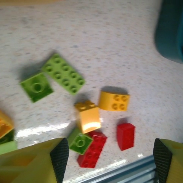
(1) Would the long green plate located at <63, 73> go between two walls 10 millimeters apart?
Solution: No.
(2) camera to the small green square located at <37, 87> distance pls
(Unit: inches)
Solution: ~7.7 inches.
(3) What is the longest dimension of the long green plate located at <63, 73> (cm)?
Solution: ~6.3 centimeters.
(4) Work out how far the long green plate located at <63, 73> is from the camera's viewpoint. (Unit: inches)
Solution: ~8.6 inches.
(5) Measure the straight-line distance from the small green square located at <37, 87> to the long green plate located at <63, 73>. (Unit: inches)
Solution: ~1.6 inches.
